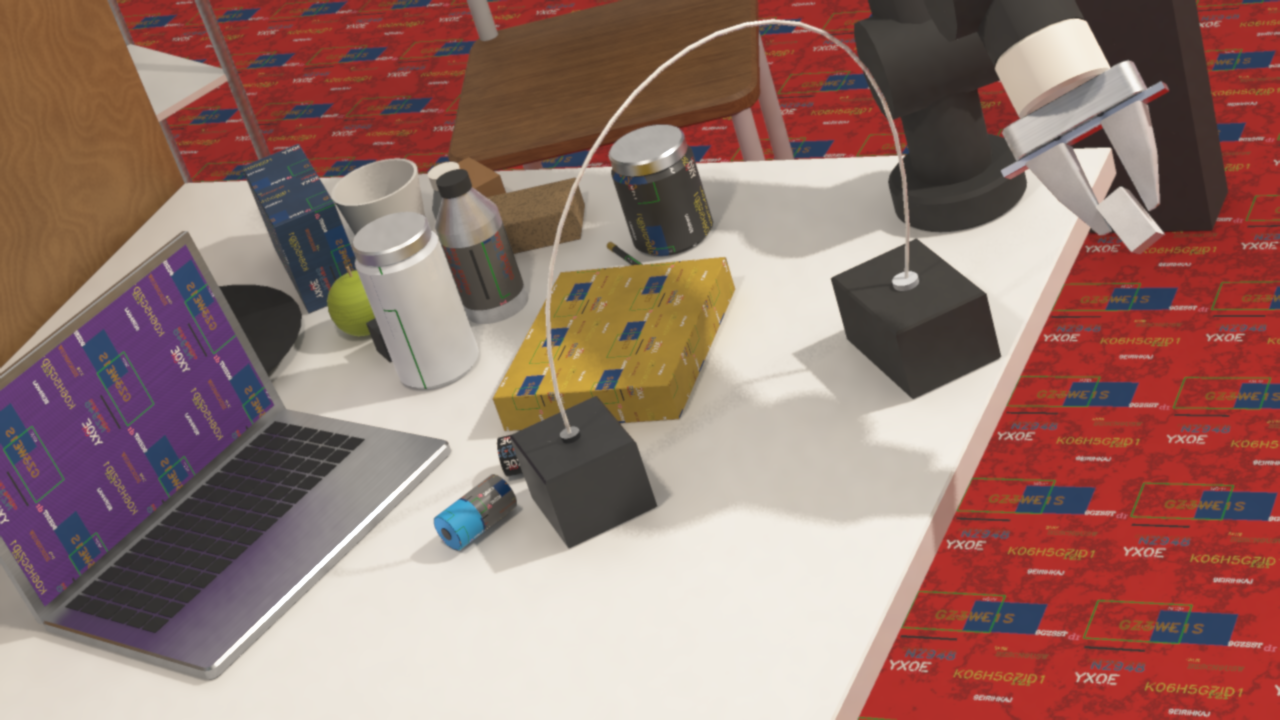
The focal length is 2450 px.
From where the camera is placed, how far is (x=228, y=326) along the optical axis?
7.001 feet

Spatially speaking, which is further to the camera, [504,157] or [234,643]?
[504,157]

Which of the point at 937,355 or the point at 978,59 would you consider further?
the point at 978,59

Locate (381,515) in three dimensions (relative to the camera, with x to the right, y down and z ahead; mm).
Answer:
(-211, 127, 2000)

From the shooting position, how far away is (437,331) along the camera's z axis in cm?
212.7

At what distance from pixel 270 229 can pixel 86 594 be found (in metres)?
0.496

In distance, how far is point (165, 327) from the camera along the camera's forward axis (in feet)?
6.843

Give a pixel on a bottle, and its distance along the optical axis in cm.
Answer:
(478, 251), 218.9 cm

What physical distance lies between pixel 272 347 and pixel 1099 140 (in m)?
1.631

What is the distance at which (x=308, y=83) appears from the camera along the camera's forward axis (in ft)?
16.178

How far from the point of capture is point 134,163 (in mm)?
2619

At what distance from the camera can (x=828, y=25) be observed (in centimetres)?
448.9

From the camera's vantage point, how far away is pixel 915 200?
7.013 feet

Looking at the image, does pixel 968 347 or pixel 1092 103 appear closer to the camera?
pixel 1092 103

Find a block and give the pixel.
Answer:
(1130,220)

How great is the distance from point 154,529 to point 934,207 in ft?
2.370

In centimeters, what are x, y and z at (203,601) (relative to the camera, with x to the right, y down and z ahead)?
(-34.8, 19.3, 195.3)

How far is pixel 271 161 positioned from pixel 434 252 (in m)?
0.376

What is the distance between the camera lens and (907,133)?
213.8 centimetres
